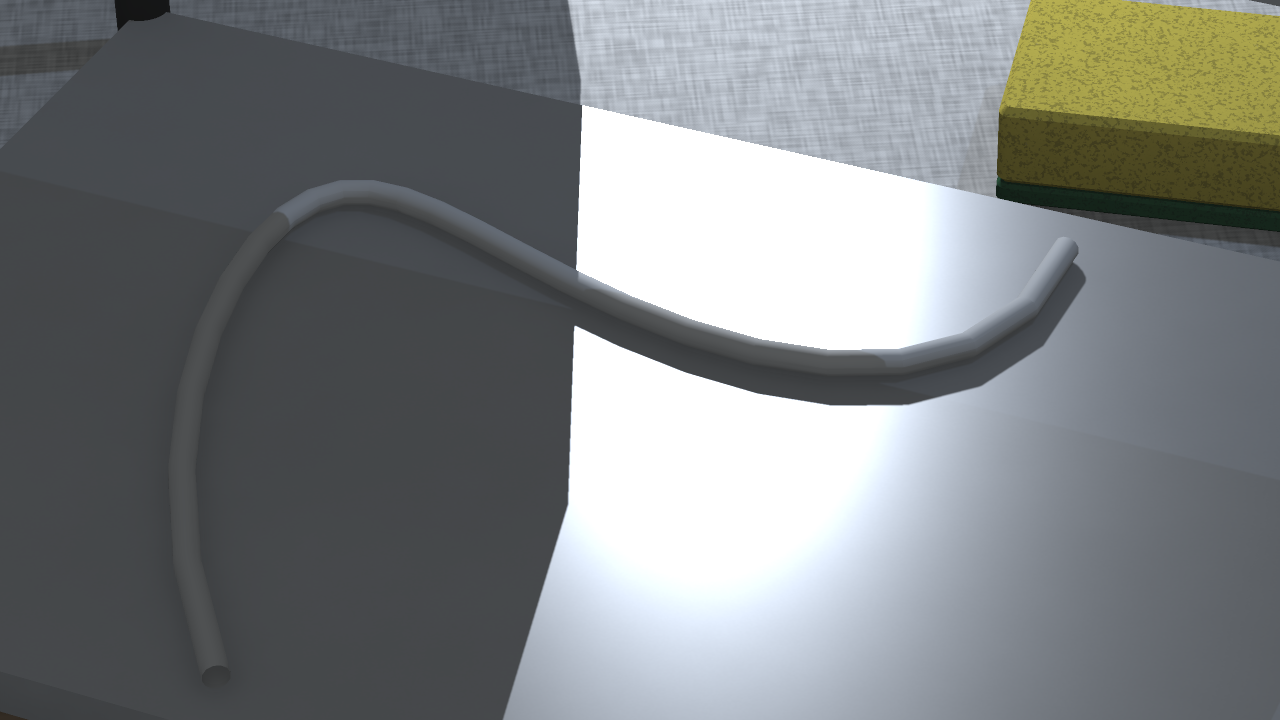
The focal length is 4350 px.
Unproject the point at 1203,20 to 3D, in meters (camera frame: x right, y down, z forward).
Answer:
(0.156, -0.094, 1.204)

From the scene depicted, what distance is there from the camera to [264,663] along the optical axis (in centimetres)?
101.3

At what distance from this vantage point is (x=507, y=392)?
109.7cm

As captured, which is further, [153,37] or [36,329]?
[153,37]

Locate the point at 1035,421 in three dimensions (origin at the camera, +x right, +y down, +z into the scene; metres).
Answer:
(0.099, 0.015, 1.083)

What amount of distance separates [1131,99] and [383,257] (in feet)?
0.678

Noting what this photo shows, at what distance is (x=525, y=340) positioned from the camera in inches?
43.88

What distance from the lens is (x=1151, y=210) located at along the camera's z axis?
1.178 metres

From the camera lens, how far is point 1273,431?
1078mm

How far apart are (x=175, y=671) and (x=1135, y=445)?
244mm

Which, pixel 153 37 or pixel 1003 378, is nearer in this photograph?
pixel 1003 378

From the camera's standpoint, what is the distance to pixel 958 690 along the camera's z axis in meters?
1.001

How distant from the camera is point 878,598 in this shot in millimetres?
1028

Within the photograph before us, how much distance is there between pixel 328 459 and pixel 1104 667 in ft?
0.665

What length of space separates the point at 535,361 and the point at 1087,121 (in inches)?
6.72

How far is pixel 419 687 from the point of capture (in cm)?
100.5

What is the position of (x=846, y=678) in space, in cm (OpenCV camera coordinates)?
(4.8, 7.4, 100.5)

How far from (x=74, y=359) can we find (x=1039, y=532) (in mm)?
253

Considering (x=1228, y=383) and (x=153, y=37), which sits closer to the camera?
(x=1228, y=383)

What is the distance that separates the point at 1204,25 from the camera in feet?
3.944

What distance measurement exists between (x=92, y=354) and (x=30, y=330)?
2.0 centimetres
